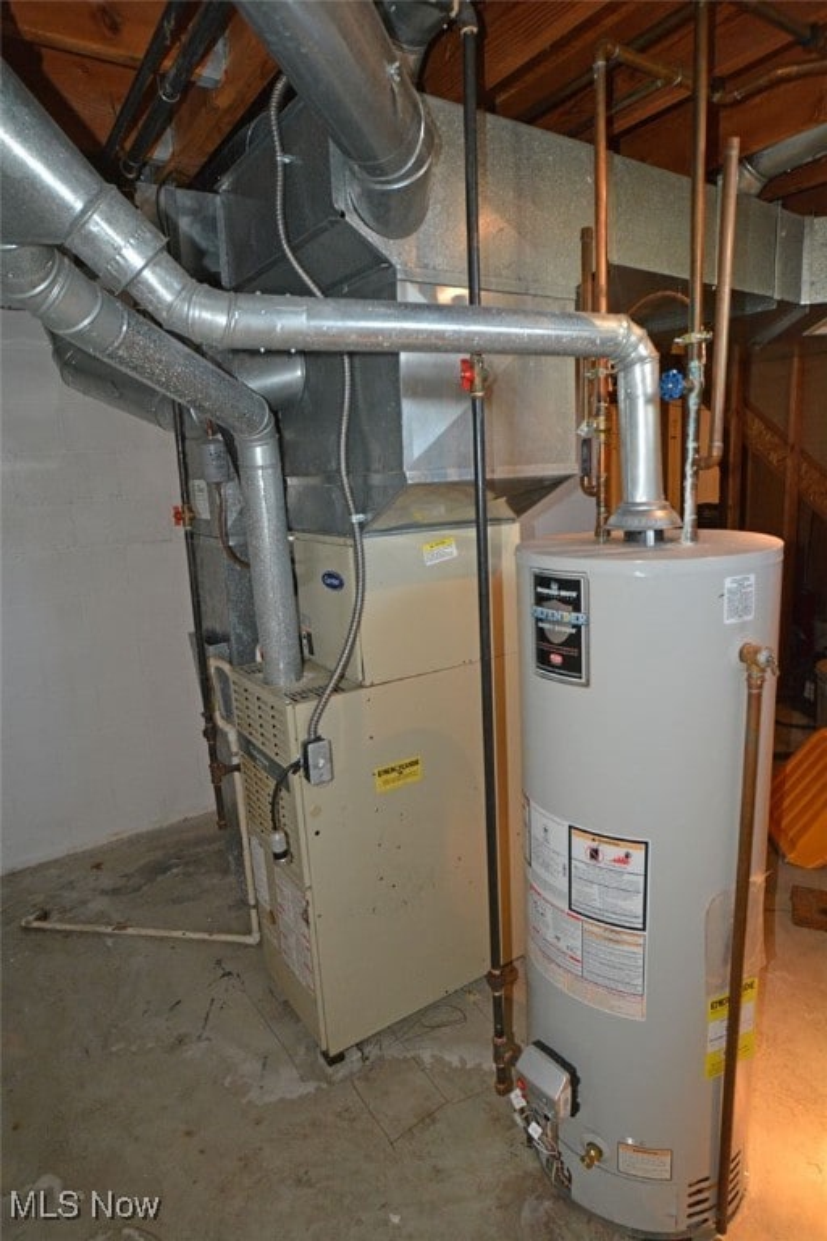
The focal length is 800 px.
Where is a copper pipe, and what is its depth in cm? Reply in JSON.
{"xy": [740, 908], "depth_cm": 137.6}
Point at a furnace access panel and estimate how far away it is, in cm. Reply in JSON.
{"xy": [369, 845], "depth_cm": 194.8}
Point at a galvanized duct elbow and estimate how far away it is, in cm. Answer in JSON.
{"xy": [640, 437], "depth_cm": 142.1}
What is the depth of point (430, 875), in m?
2.062
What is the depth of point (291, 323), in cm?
123.4
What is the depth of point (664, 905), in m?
1.385
